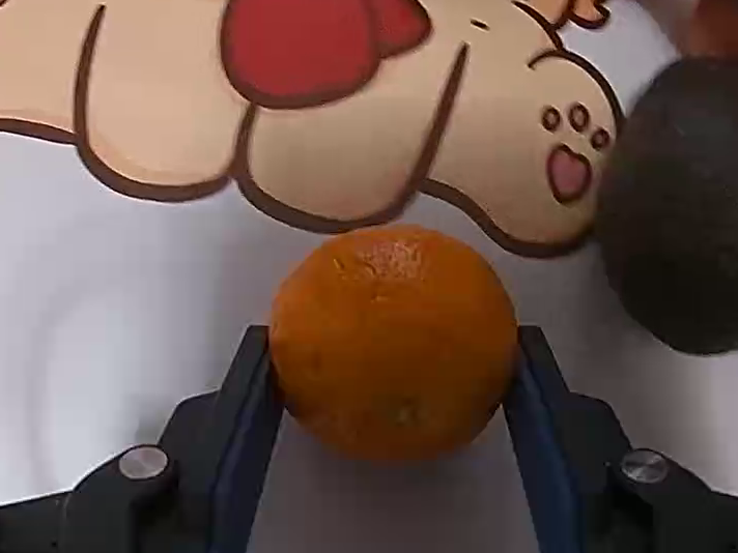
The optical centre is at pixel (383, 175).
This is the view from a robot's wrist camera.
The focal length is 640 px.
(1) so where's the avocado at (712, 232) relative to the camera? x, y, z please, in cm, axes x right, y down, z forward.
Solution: (6.3, 0.9, 11.1)
